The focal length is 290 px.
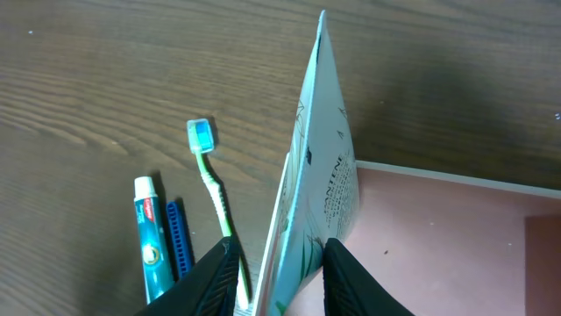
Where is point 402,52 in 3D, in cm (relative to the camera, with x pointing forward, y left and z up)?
(29.1, -12.8, 10.7)

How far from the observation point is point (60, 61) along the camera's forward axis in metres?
0.379

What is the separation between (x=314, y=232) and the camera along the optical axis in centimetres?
8.3

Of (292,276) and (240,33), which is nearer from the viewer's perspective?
(292,276)

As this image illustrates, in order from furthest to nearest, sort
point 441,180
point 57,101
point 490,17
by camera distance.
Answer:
1. point 57,101
2. point 490,17
3. point 441,180

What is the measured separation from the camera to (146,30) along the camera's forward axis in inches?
14.35

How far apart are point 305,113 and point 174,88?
296 mm

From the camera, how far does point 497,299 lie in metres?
0.220

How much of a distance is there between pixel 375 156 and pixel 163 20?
311mm

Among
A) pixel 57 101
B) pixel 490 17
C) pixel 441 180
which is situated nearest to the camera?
pixel 441 180

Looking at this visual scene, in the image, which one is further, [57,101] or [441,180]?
[57,101]

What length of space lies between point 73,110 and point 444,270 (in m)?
0.439

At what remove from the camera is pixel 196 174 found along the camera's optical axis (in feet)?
0.977

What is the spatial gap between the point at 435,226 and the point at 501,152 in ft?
0.293

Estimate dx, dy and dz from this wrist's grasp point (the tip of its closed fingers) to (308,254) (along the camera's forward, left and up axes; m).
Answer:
(-0.015, -0.009, 0.007)

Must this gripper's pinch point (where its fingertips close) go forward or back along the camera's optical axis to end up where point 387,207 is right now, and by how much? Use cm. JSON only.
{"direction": "forward", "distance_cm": 15.9}

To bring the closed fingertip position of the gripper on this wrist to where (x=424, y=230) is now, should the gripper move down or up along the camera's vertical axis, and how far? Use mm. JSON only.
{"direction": "down", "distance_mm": 28}

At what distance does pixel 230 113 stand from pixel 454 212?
0.768 ft

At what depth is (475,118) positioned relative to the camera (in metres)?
0.260

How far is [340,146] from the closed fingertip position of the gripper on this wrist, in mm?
45

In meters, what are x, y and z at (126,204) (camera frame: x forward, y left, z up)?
(0.304, 0.163, -0.051)

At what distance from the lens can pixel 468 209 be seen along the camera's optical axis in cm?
24.0

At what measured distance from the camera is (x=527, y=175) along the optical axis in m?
0.240

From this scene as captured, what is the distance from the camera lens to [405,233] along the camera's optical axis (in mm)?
245

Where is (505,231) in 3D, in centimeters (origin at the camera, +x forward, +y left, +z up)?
(23.1, -18.7, -6.1)

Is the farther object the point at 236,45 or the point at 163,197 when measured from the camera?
the point at 236,45

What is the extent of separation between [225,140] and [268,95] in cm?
6.7
